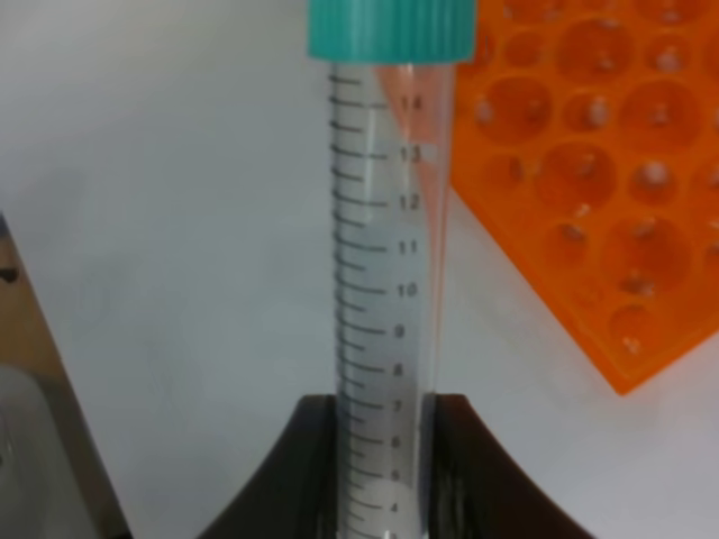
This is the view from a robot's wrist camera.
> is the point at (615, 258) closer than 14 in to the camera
Yes
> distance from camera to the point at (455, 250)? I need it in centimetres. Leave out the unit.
31.4
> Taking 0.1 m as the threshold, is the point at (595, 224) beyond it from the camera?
Yes
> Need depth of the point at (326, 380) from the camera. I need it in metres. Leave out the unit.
0.314
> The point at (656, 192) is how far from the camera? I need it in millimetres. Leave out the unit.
246
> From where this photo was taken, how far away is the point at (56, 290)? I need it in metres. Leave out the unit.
0.371
